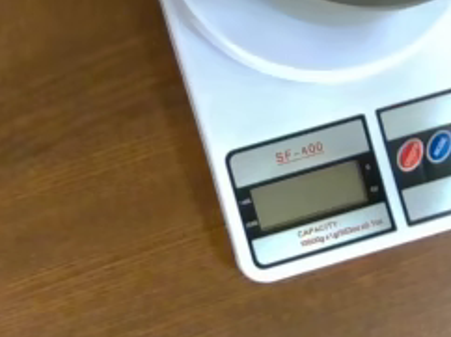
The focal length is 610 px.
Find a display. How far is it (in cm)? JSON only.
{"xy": [321, 192], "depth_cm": 27.8}
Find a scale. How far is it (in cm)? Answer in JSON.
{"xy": [362, 105], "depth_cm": 28.0}
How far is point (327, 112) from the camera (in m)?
0.28
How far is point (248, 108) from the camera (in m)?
0.28
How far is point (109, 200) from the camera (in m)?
0.30
